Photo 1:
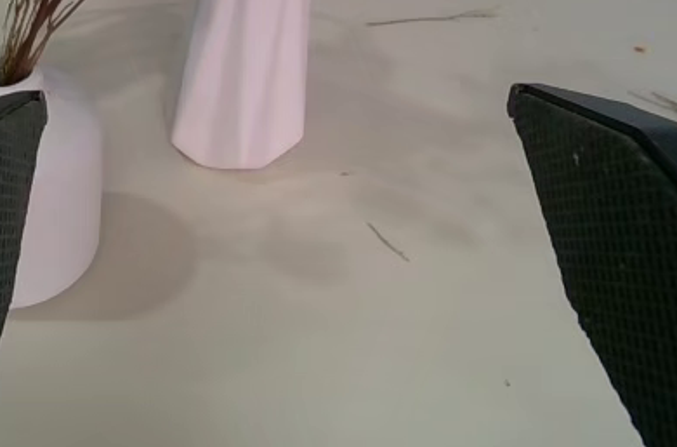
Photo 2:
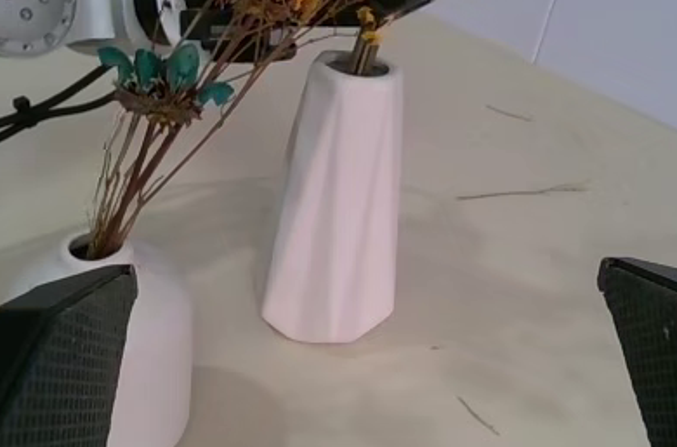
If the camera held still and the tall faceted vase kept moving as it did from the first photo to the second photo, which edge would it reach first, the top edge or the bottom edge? The bottom edge
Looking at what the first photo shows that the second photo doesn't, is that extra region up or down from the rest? Down
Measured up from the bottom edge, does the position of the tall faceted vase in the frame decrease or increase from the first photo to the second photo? Decrease
